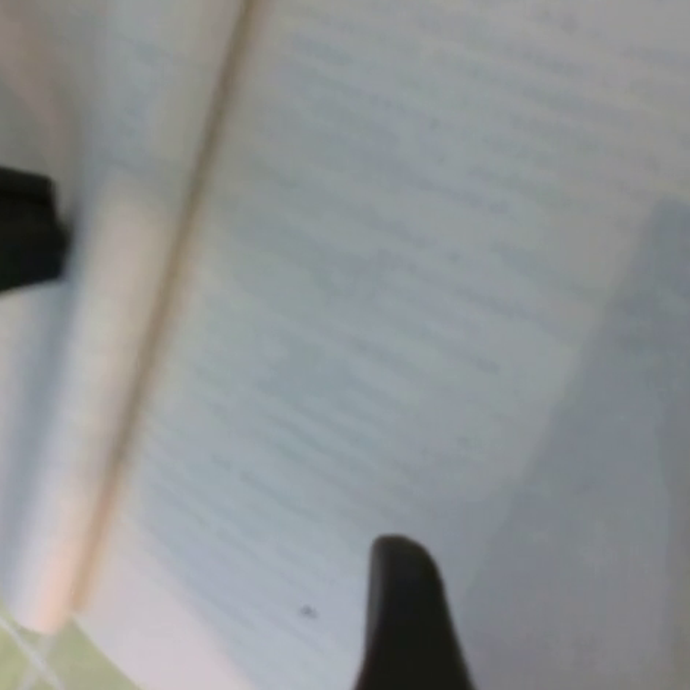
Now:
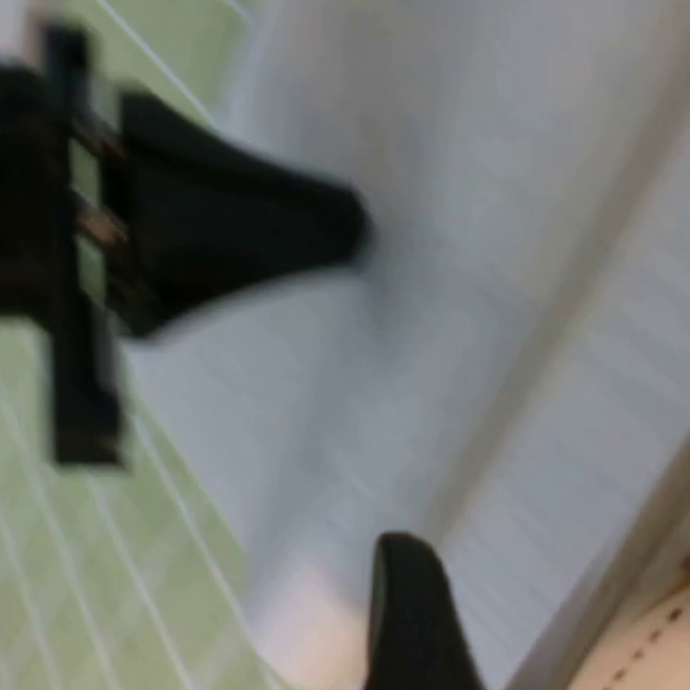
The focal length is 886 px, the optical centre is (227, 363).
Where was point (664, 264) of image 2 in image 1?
[281, 86]
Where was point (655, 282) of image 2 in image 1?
[276, 107]
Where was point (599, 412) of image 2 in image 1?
[250, 263]
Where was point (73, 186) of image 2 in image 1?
out of view
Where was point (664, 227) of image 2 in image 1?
[273, 43]
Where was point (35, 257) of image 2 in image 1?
out of view
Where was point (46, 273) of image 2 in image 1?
out of view
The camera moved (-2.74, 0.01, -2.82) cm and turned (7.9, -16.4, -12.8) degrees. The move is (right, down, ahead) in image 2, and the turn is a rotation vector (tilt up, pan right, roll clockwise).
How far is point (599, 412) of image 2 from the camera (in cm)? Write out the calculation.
Same point in image 1: (250, 263)
Lens distortion: small
With the camera's turn undone = (250, 263) rotated by (-7.9, 16.4, 12.8) degrees = (519, 421)
Shift in x = 519 - 599 = -80 px
Pixels from centre = 519 - 227 = 292 px
Depth = (focal length * move right - pixels from centre * move ahead) / shift = (886 * (-2.74) - 292 * (-2.82)) / (-80) = (-2427.64 - (-823.44)) / (-80) = -1604.2 / (-80) = 20.1 cm
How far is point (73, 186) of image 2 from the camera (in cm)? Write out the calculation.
Same point in image 1: out of view, so can't triangulate
Depth: about 23.0 cm
